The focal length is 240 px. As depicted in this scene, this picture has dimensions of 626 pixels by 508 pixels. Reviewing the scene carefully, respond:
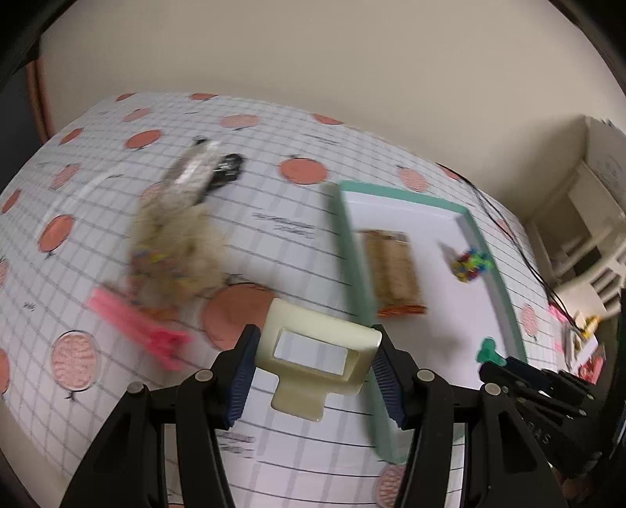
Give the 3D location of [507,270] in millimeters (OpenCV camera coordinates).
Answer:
(349, 3, 324)

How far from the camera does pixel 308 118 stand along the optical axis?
406 millimetres

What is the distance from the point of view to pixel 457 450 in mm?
160

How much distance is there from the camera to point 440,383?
6.6 cm

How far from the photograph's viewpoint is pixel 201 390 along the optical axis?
6.4cm

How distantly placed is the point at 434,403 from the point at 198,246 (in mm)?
192

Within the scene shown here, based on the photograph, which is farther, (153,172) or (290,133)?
(290,133)

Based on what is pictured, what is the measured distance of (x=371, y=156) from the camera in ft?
1.24

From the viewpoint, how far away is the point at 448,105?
356mm

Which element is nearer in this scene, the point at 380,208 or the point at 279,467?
the point at 279,467

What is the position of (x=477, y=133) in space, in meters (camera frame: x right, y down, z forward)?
(0.370, -0.305, 0.379)

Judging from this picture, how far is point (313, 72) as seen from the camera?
0.37m

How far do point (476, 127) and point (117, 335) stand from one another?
2.252ft

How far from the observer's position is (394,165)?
0.38m

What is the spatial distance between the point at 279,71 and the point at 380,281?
1.546ft

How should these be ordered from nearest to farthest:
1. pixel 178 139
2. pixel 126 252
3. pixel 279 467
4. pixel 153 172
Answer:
pixel 279 467, pixel 126 252, pixel 153 172, pixel 178 139

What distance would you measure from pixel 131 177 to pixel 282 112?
310 millimetres
